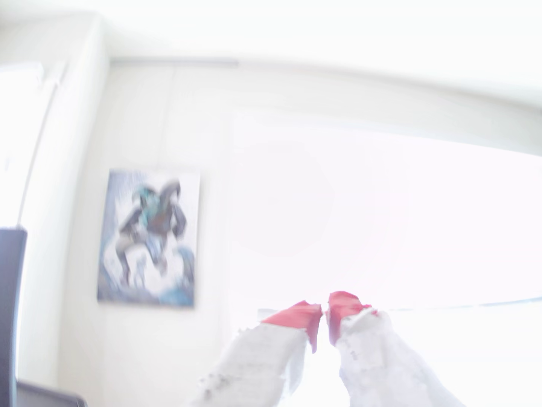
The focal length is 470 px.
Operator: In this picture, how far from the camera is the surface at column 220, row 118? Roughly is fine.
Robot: ~186 centimeters
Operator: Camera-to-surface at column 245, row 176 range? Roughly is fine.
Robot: ~176 centimeters
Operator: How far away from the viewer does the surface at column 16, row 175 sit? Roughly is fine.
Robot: ~136 centimeters
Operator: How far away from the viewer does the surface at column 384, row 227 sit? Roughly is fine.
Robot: ~171 centimeters
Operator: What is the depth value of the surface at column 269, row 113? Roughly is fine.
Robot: ~188 centimeters
